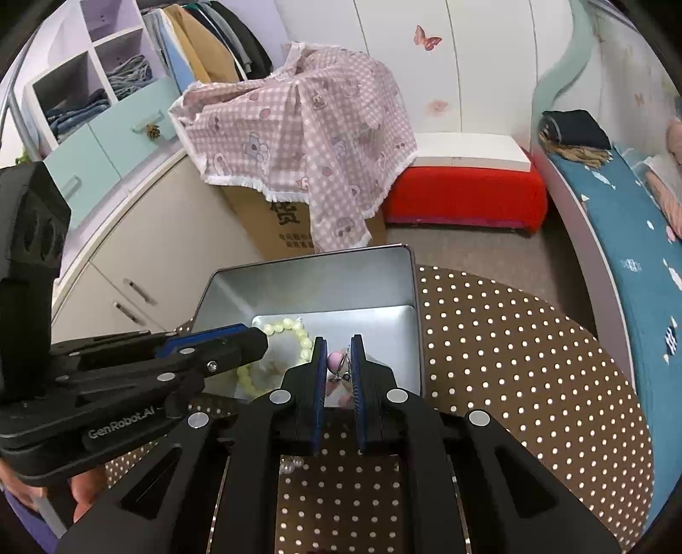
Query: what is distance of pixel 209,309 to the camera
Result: approx. 17.4 centimeters
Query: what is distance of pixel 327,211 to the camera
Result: approx. 63.0 centimeters
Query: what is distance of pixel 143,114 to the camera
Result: approx. 54.9 centimeters
